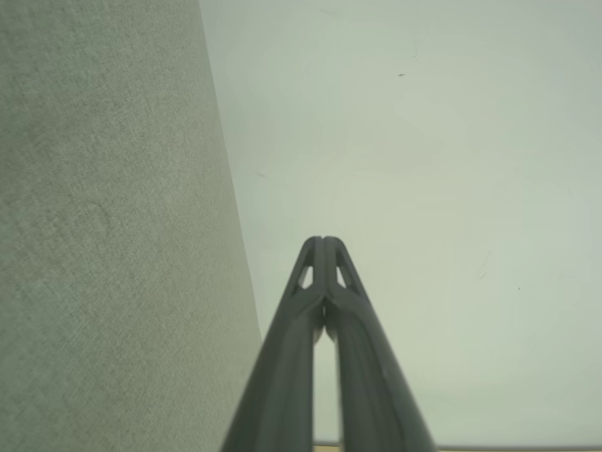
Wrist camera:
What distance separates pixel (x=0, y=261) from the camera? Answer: roughly 12.5 cm
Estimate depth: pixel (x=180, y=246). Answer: roughly 26.4 cm
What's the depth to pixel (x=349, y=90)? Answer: roughly 51.8 cm
